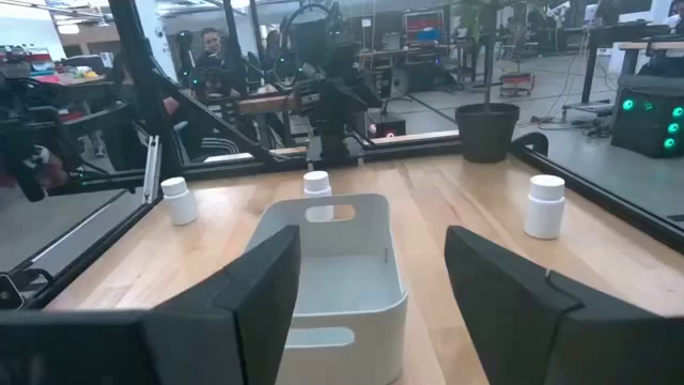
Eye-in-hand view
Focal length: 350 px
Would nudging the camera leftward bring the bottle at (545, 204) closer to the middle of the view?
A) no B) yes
A
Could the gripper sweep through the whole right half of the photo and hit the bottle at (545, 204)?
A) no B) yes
B
